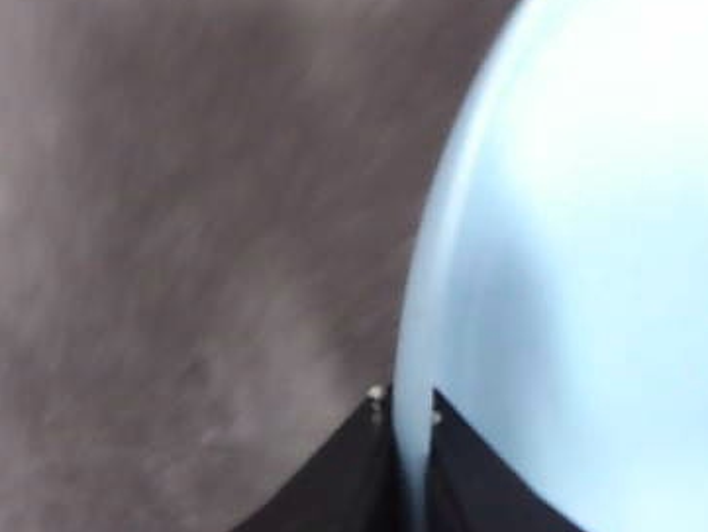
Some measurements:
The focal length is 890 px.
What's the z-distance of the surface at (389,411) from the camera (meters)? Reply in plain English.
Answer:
From the lens, the surface at (389,411) is about 0.122 m away.
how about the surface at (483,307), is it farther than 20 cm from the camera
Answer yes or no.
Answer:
no
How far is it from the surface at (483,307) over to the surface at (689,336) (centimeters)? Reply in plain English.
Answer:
Going straight from the surface at (483,307) to the surface at (689,336) covers 5.1 cm.
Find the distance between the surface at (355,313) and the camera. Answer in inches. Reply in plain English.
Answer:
In camera coordinates, the surface at (355,313) has a depth of 8.3 in.
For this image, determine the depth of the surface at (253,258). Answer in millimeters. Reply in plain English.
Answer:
From the viewpoint of this photo, the surface at (253,258) is 214 mm away.
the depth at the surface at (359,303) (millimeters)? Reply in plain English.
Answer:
The estimated depth of the surface at (359,303) from the camera is 212 mm.
